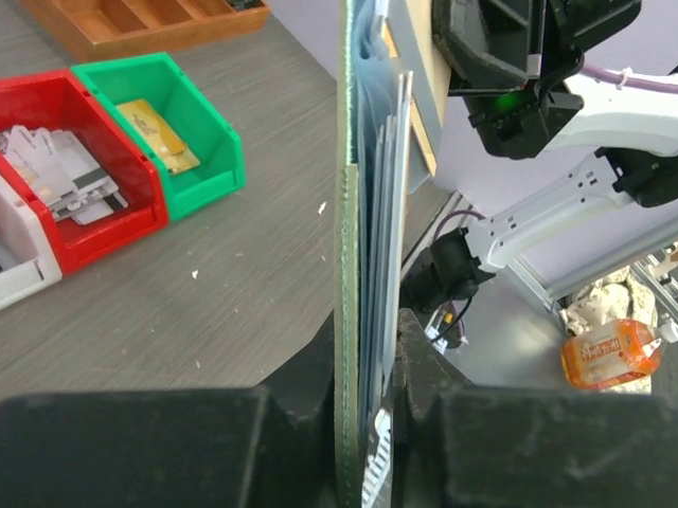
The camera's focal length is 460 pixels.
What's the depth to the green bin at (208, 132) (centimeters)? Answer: 58.7 centimetres
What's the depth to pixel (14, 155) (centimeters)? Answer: 47.3 centimetres
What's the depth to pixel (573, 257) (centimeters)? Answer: 88.1 centimetres
